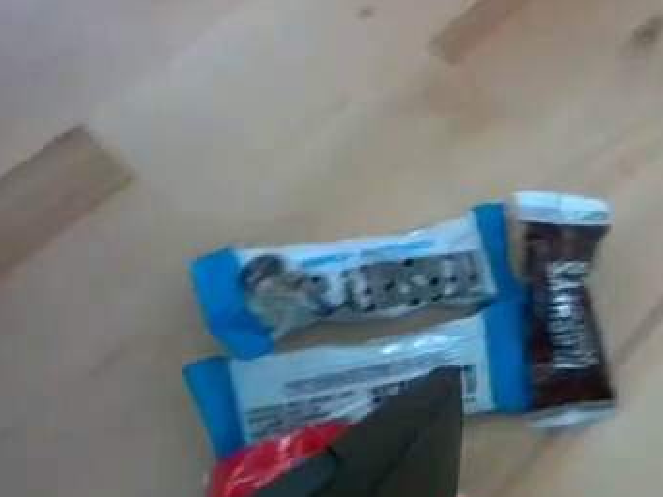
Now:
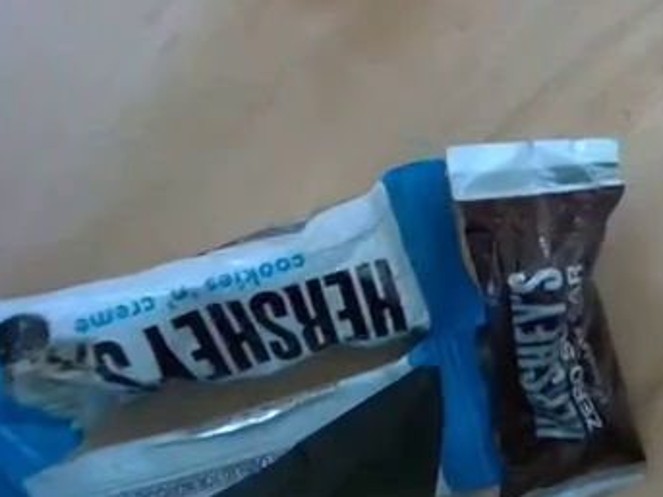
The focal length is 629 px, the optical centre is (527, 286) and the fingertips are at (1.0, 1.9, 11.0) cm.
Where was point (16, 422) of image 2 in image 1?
[238, 329]
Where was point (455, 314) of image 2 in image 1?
[508, 292]
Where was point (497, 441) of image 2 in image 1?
[532, 368]
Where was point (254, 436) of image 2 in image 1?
[381, 354]
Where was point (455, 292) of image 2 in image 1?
[508, 279]
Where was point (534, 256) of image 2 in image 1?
[561, 256]
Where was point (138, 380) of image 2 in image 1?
[327, 303]
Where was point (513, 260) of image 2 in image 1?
[549, 256]
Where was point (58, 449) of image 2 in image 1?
[258, 350]
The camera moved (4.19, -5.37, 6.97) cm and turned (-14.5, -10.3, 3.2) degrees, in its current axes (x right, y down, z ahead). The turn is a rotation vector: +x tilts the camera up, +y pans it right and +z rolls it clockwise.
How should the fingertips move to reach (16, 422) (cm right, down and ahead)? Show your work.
In image 1: (238, 329)
Lens distortion: small
Corrected for the turn = (238, 329) rotated by (14.5, 10.3, -3.2) degrees = (362, 183)
Disparity in x = 362 - 16 = 346 px
Pixels from centre = 362 - 527 = -165 px
Depth = (focal length * move right - pixels from centre * move ahead) / disparity = (629 * 4.19 - (-165) * 6.97) / 346 = (2635.51 - (-1150.05)) / 346 = 3785.56 / 346 = 10.9 cm
Right of the camera: about -9.0 cm
Down from the camera: about 2.4 cm
From the fingertips = (right, down, depth) - fingertips = (-9.0, 2.4, 10.9) - (1.0, 1.9, 11.0) = (-10.0, 0.5, -0.1) cm
Between the fingers? no
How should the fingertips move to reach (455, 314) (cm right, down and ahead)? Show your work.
In image 1: (508, 292)
Lens distortion: small
Corrected for the turn = (508, 292) rotated by (14.5, 10.3, -3.2) degrees = (619, 126)
Disparity in y = 126 - 314 = -188 px
Pixels from centre = 126 - 286 = -160 px
Depth = (focal length * move down - pixels from centre * move ahead) / disparity = (629 * (-5.37) - (-160) * 6.97) / (-188) = (-3377.73 - (-1115.2)) / (-188) = -2262.53 / (-188) = 12.0 cm
Right of the camera = (x - centre x) * depth / focal length = (455 - 527) * 12.0 / 629 = -1.4 cm
Down from the camera = (y - centre y) * depth / focal length = (314 - 286) * 12.0 / 629 = 0.5 cm
From the fingertips = (right, down, depth) - fingertips = (-1.4, 0.5, 12.0) - (1.0, 1.9, 11.0) = (-2.4, -1.4, 1.0) cm
Between the fingers? maybe
